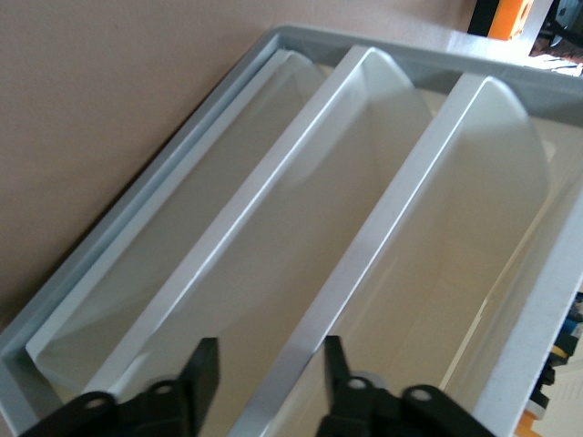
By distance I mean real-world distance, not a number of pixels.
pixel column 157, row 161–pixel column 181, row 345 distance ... 0.11 meters.
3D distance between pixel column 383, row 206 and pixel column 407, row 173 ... 0.02 meters.
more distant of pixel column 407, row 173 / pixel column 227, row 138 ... Pixel column 227, row 138.
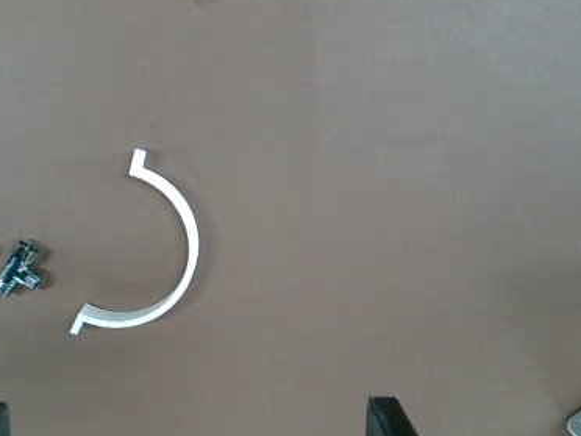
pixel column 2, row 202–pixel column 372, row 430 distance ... 0.53 meters.
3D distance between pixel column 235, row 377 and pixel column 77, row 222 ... 0.22 meters.
